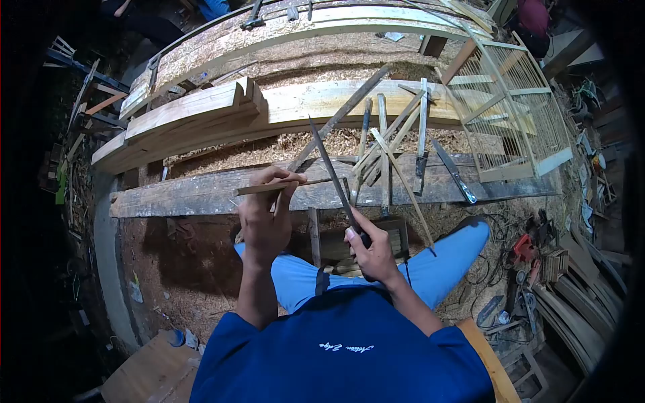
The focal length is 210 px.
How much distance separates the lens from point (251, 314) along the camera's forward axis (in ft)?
1.009

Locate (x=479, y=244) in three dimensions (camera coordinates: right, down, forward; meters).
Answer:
(0.455, 0.116, 0.468)

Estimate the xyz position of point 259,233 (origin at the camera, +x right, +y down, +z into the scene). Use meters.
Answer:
(-0.079, 0.035, 0.246)

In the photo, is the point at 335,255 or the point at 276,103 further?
the point at 335,255

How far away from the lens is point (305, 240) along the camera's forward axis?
72.7cm

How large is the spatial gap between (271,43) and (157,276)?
183.6cm

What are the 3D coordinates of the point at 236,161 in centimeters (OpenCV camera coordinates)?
(-41.8, -20.6, 92.0)

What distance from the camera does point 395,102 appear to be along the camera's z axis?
0.455m

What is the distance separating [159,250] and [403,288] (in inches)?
66.58

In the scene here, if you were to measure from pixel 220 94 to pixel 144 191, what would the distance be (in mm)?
563

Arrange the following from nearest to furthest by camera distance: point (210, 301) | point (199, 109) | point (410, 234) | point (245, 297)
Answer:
point (245, 297) < point (199, 109) < point (410, 234) < point (210, 301)

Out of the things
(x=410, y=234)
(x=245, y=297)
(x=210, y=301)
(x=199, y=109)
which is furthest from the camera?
(x=210, y=301)

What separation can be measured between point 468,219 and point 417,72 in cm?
80.0

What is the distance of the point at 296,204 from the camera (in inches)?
19.55

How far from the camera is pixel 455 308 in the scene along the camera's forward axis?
0.850 metres

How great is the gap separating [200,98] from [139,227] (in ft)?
5.520

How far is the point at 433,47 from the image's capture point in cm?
79.3

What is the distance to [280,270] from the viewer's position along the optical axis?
1.856 feet

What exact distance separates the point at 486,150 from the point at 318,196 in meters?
1.006

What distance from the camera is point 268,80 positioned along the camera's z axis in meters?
0.775

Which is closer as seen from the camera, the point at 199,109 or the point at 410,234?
the point at 199,109

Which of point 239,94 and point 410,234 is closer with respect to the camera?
point 239,94

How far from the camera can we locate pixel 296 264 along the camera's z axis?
0.580m
